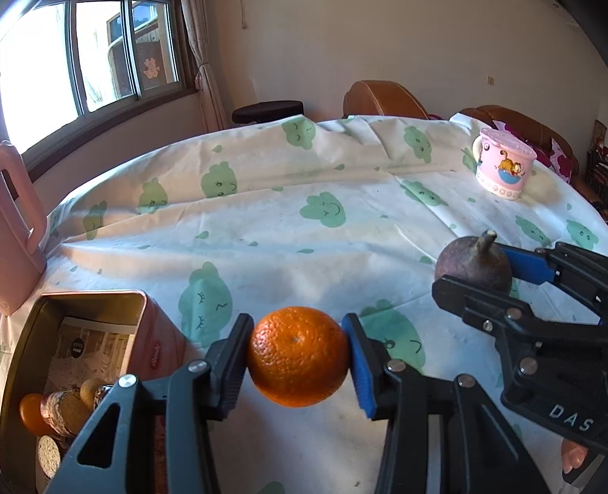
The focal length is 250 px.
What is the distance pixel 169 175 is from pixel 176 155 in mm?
32

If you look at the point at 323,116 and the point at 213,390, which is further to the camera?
the point at 323,116

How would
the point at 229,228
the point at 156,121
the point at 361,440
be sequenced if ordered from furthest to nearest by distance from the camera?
the point at 156,121
the point at 229,228
the point at 361,440

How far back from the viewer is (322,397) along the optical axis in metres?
0.084

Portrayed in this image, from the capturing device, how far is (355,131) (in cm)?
30.9

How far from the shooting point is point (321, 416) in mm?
106

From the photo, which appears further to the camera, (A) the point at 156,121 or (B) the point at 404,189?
(A) the point at 156,121

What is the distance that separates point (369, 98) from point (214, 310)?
1.369 metres

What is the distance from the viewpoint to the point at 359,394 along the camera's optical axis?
0.075 metres

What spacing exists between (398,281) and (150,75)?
2.110 meters

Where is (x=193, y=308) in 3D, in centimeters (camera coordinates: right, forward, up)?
(-8.1, 16.1, -4.5)

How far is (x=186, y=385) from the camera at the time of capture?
62mm

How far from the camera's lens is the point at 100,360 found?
0.398 feet

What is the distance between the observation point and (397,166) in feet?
1.001

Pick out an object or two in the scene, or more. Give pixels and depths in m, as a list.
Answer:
- open metal tin (139, 300): 0.120 m
- orange tangerine (298, 356): 0.085 m
- white cloth (304, 233): 0.219 m

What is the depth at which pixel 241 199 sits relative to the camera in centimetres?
26.7

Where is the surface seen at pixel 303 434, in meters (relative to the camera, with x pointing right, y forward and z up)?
(0.000, 0.098, -0.096)

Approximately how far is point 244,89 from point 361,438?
102.03 inches
